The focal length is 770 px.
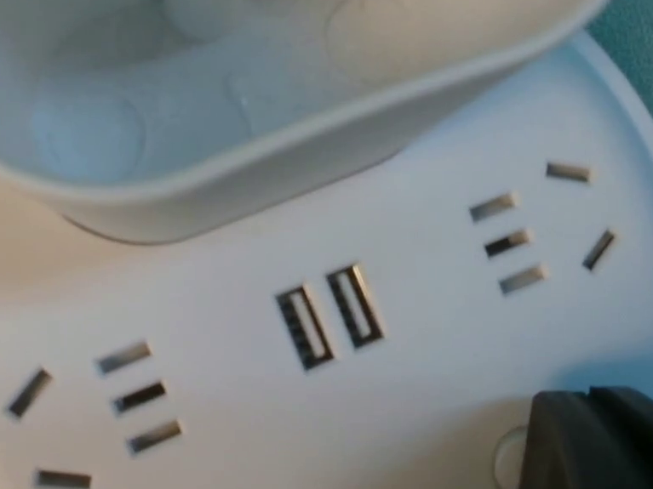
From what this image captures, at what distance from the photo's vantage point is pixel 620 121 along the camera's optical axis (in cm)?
12.6

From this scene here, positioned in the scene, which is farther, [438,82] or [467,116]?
[467,116]

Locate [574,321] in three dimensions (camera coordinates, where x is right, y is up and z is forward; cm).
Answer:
(3.8, -1.2, 12.1)

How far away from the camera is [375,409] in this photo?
0.11 meters

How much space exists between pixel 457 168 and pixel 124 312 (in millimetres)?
54

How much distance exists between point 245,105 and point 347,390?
0.05 m

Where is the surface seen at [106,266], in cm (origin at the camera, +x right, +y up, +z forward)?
(-3.1, -0.3, 10.8)

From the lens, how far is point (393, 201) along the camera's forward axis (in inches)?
4.58

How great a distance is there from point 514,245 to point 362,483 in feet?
0.14

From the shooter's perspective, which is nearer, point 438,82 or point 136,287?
point 438,82

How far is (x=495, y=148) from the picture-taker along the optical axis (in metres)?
0.12

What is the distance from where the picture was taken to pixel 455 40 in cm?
11.5

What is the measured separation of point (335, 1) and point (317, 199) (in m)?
0.03

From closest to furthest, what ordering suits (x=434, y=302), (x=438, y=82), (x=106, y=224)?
(x=438, y=82), (x=106, y=224), (x=434, y=302)

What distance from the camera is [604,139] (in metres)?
0.12

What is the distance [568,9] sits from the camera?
0.07 metres

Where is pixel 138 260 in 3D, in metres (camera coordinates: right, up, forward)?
(-0.027, -0.002, 0.109)

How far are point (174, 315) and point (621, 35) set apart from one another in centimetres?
10.6

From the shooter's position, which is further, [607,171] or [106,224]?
[607,171]

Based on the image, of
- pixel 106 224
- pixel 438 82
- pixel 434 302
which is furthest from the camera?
pixel 434 302

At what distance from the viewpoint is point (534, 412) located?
113 mm

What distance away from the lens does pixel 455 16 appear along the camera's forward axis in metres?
0.11

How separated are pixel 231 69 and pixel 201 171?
2.28 inches
